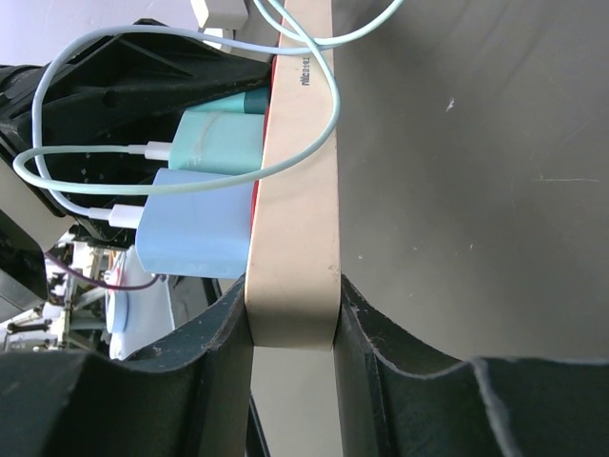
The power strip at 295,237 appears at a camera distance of 4.7 in.
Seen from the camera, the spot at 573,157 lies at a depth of 5.9 in.
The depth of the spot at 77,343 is 125.7 in.
